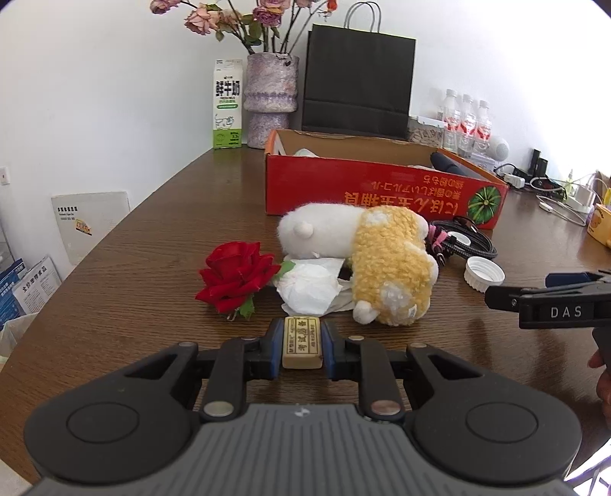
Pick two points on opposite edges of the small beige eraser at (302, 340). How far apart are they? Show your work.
Real span ≈ 2.6 cm
Opposite edges: (302, 316), (302, 369)
Apparent span = 369 − 316 = 53 px
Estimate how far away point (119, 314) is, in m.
0.178
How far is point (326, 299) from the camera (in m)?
0.180
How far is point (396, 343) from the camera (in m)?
0.178
